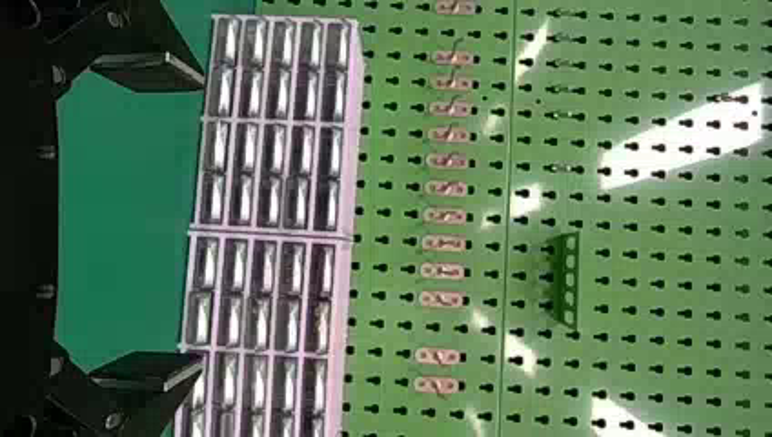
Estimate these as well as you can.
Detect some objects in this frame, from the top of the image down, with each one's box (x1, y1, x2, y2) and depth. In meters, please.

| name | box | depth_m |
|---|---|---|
| green perforated panel | [260, 0, 772, 437] | 0.698 |
| silver metal part | [242, 18, 268, 67] | 0.580 |
| silver metal part | [215, 18, 240, 66] | 0.577 |
| silver metal part | [209, 67, 235, 117] | 0.570 |
| silver metal part | [240, 71, 264, 118] | 0.580 |
| silver metal part | [206, 122, 229, 173] | 0.568 |
| silver metal part | [237, 124, 259, 175] | 0.570 |
| silver metal part | [264, 124, 288, 175] | 0.569 |
| silver metal part | [200, 173, 226, 224] | 0.562 |
| silver metal part | [231, 175, 253, 224] | 0.564 |
| silver metal part | [286, 177, 310, 229] | 0.564 |
| silver metal part | [195, 239, 218, 290] | 0.560 |
| silver metal part | [253, 242, 277, 293] | 0.557 |
| silver metal part | [282, 244, 306, 295] | 0.559 |
| silver metal part | [218, 295, 242, 348] | 0.551 |
| silver metal part | [246, 297, 271, 351] | 0.547 |
| silver metal part | [308, 300, 331, 355] | 0.549 |
| silver metal part | [217, 353, 239, 410] | 0.545 |
| silver metal part | [246, 355, 268, 412] | 0.545 |

